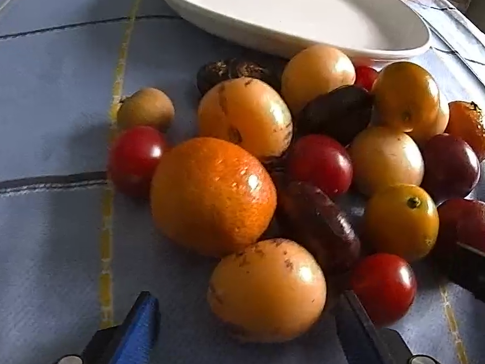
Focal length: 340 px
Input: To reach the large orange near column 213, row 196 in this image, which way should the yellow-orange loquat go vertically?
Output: Up
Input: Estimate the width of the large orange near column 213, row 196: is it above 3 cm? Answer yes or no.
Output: Yes
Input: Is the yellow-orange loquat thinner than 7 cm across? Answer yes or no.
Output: Yes
